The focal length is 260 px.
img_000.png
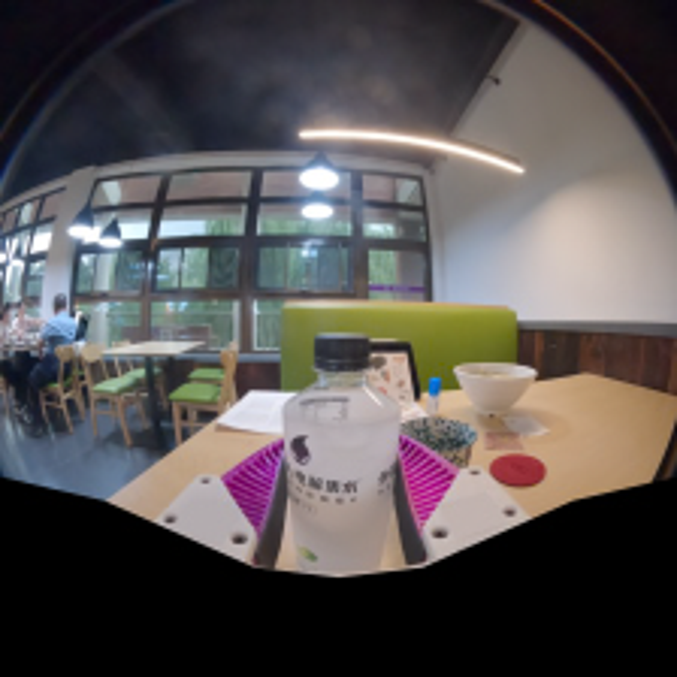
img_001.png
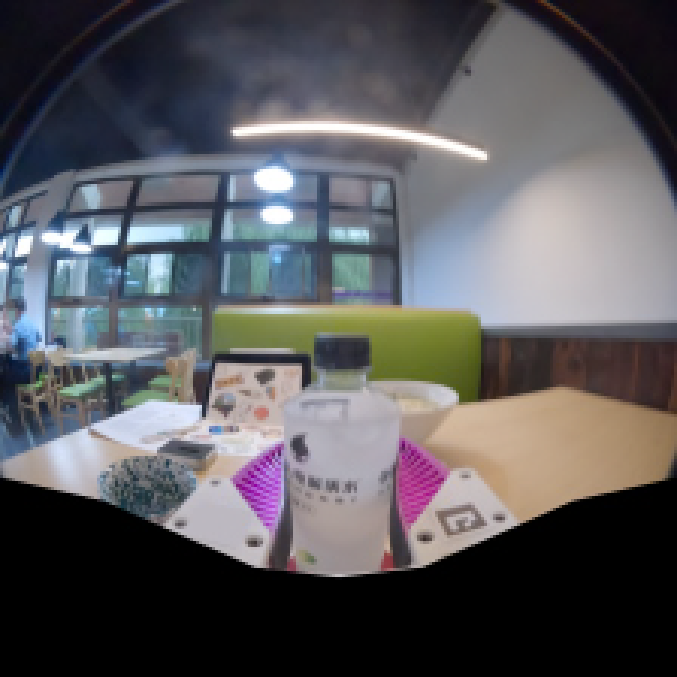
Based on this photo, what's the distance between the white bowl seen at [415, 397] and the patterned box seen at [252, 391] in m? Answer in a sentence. The estimated distance from the patterned box seen at [252, 391] to the white bowl seen at [415, 397] is 0.38m.
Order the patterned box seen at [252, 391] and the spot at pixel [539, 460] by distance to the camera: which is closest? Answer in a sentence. Depth-wise, of the patterned box seen at [252, 391] and the spot at pixel [539, 460], the nearer is the spot at pixel [539, 460].
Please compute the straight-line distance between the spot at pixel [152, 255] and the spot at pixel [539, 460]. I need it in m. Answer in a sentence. distance from the spot at pixel [152, 255] to the spot at pixel [539, 460] is roughly 3.55m
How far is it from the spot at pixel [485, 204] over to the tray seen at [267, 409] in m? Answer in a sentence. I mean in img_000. From the spot at pixel [485, 204] to the tray seen at [267, 409] it is 2.59m.
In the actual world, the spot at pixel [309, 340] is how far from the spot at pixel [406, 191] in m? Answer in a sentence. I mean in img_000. Measured in 3D, the distance from the spot at pixel [309, 340] to the spot at pixel [406, 191] is 3.09m.
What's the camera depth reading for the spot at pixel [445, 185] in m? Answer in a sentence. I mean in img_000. Looking through the camera, the spot at pixel [445, 185] is about 2.75m away.
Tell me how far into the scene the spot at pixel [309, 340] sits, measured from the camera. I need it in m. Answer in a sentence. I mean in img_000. Seen from the camera, the spot at pixel [309, 340] lies at a depth of 1.24m.
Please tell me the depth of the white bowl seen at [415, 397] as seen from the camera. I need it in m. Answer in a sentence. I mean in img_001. From where the picture was taken, the white bowl seen at [415, 397] is about 0.41m away.
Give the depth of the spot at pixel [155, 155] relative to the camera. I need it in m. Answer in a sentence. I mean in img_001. From the lens, the spot at pixel [155, 155] is about 2.10m away.
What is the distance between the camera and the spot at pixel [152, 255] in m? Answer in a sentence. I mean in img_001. The z-distance from the camera to the spot at pixel [152, 255] is 2.45m.
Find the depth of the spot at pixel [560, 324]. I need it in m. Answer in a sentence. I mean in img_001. The spot at pixel [560, 324] lies at roughly 1.04m from the camera.
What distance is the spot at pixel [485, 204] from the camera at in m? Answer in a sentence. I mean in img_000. The spot at pixel [485, 204] is at a depth of 2.04m.
